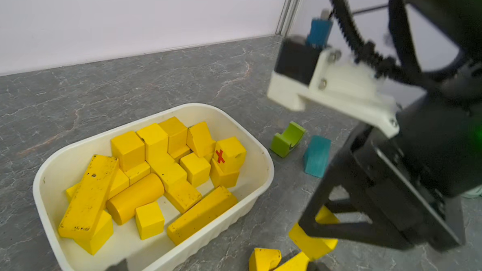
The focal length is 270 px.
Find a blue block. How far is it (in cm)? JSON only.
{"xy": [317, 154], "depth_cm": 42.5}
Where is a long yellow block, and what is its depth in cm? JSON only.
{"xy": [83, 212], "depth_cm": 27.0}
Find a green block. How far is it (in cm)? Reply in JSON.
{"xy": [284, 140], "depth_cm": 43.5}
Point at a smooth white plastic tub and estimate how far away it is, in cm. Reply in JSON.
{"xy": [138, 251], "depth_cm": 29.6}
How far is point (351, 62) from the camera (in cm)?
17.0
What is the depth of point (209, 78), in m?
0.589
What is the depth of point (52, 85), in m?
0.483
